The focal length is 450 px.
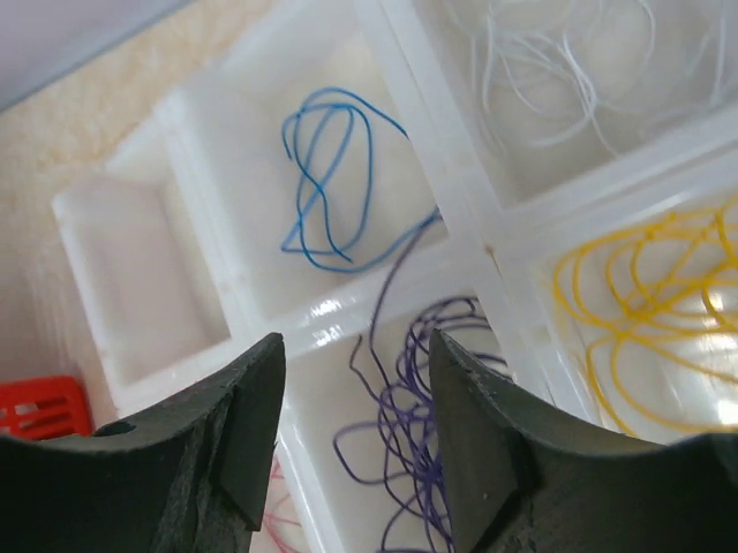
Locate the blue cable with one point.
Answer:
(336,173)

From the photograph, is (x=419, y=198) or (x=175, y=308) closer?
(x=419, y=198)

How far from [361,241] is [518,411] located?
0.200 meters

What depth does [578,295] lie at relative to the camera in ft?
0.724

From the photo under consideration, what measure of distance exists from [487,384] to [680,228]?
0.162m

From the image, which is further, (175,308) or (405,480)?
(175,308)

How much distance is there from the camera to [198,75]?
23.7 cm

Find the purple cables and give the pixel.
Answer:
(429, 403)

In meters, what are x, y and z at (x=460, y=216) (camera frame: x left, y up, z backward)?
(-0.035, 0.024, -0.172)

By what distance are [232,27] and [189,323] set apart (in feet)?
0.695

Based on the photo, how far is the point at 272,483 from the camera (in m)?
0.093

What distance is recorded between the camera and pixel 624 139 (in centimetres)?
20.9

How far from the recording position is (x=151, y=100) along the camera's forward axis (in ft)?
1.150

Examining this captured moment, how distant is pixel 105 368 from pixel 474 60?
27.8cm

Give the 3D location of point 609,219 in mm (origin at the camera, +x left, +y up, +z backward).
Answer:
(-81, 20, -150)

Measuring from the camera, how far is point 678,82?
7.82 inches

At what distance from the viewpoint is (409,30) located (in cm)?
17.6

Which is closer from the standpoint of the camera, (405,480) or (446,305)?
(446,305)

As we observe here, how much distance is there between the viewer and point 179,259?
0.342 meters
